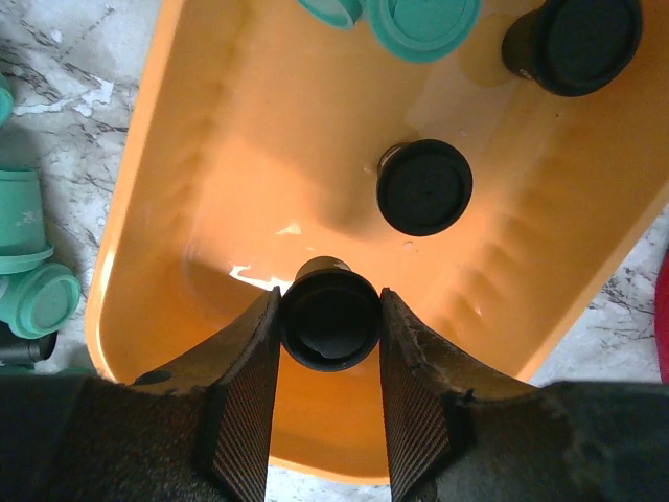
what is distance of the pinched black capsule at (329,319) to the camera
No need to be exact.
13 centimetres
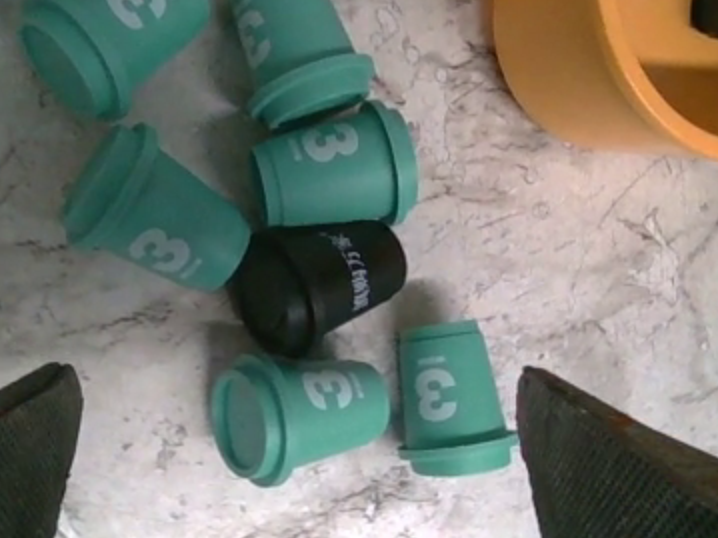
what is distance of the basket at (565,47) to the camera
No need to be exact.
22 centimetres
